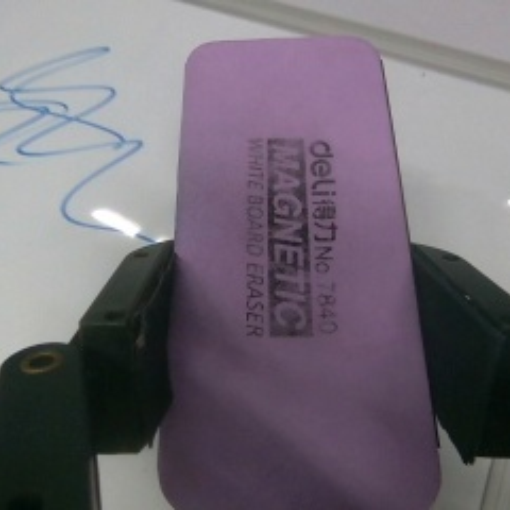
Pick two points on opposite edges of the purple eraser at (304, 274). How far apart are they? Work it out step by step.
True size ≈ 4.5 cm
Opposite edges: (177, 274), (411, 274)
Size in pixels = 411 − 177 = 234 px
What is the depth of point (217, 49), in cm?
11.6
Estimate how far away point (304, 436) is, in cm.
8.0
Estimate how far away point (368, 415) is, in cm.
8.0
